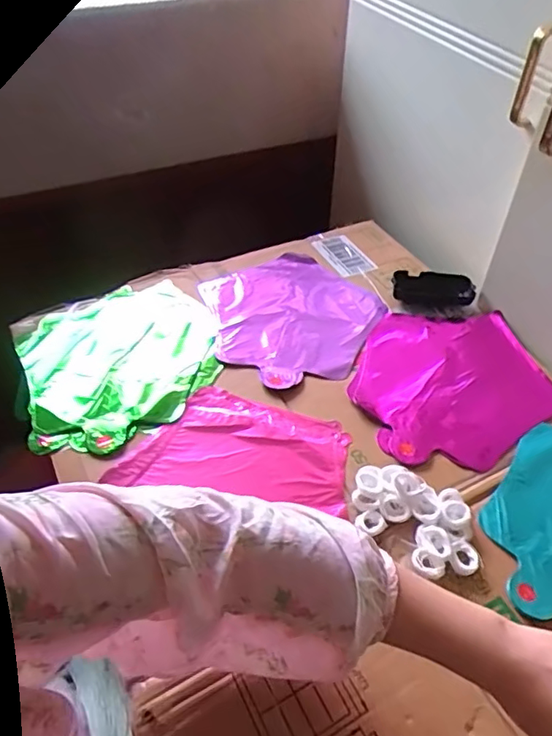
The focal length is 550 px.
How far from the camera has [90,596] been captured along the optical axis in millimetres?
337

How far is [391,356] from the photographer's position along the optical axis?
70.7 centimetres

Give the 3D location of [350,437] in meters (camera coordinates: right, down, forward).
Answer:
(0.083, 0.077, 0.612)

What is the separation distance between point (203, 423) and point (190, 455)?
0.044 metres

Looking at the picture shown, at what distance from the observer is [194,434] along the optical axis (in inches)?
24.26

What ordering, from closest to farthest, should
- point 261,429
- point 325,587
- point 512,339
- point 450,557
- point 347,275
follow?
point 325,587 → point 450,557 → point 261,429 → point 512,339 → point 347,275

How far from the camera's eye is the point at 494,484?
1.883 feet

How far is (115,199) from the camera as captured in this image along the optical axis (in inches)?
47.69

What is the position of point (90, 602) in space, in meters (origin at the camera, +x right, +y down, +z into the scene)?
(-0.113, 0.144, 0.338)

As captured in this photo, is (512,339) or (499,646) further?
(512,339)

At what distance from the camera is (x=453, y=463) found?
592 mm

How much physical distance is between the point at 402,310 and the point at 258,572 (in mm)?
517

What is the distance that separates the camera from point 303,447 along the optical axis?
600 mm

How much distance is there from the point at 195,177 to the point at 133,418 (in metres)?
0.750

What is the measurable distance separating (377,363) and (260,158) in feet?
2.482

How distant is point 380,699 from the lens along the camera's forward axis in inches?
17.01

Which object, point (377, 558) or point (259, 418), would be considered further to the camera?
point (259, 418)

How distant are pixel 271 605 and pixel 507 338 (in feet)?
1.726

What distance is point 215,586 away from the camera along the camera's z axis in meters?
0.334

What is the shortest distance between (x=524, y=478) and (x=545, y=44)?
1.540 feet

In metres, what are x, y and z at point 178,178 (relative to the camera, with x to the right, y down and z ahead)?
(-0.211, -0.410, 1.193)

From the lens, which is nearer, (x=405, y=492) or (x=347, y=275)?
(x=405, y=492)

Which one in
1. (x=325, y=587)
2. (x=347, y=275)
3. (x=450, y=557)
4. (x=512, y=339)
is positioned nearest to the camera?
(x=325, y=587)
